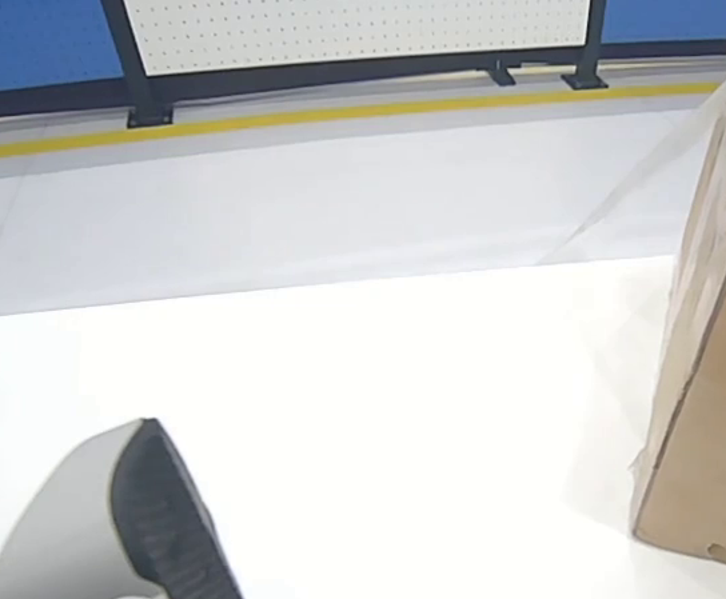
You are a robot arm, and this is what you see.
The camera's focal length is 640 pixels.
[request] Is the point at (x=607, y=438) set back farther from the camera than the point at (x=140, y=46)?
[reply] No
[request] What's the distance to the point at (x=70, y=94) from the camera position in meters? Roughly is fine.
[reply] 2.2
[request] Of the point at (x=561, y=176) and the point at (x=106, y=416), which lies nearer to the camera?
[reply] point at (x=106, y=416)
[request] does the camera sit more than 0.8m from the point at (x=90, y=196)
[reply] Yes
